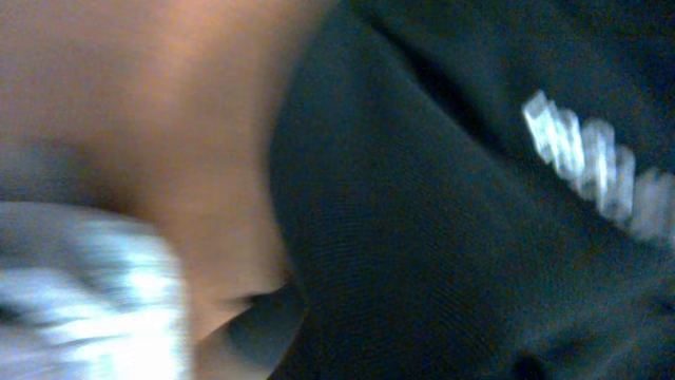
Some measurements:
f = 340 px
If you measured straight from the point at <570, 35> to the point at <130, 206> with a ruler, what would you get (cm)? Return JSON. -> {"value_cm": 23.2}
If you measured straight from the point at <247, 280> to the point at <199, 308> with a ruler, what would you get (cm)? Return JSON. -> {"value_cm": 4.0}
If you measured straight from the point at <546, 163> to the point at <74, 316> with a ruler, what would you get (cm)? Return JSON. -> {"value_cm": 22.9}
